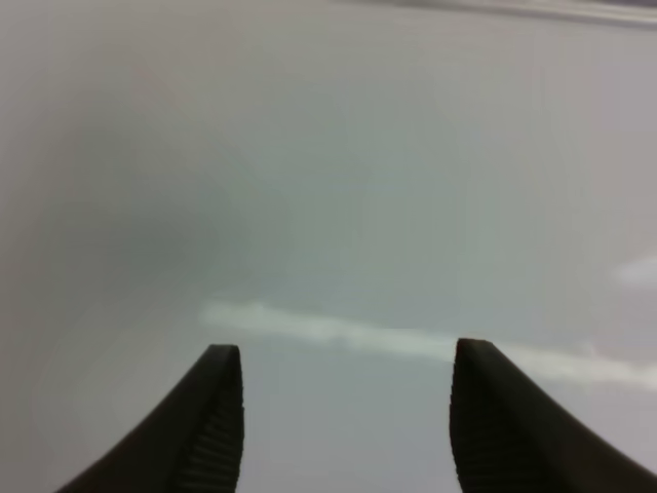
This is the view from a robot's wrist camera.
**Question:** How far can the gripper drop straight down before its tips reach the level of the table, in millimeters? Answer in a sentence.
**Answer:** I'd estimate 220 mm.

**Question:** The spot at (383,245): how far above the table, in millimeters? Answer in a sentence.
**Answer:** It's 0 mm up.

